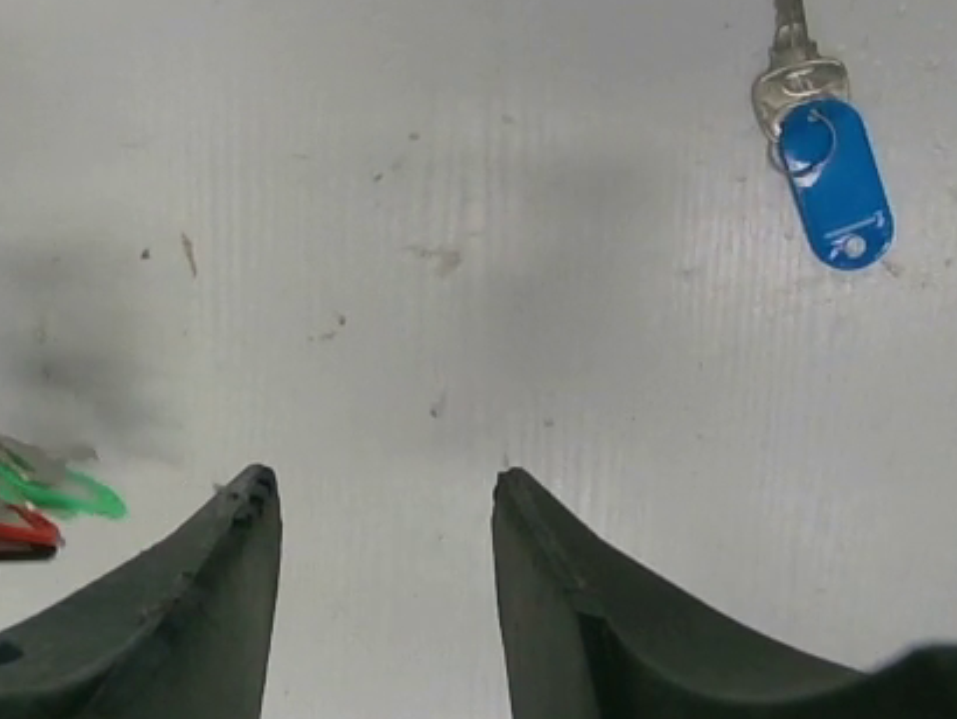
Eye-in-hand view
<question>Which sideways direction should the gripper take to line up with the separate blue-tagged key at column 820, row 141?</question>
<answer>right</answer>
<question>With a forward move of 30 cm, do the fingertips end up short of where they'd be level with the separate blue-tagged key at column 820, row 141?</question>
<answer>no</answer>
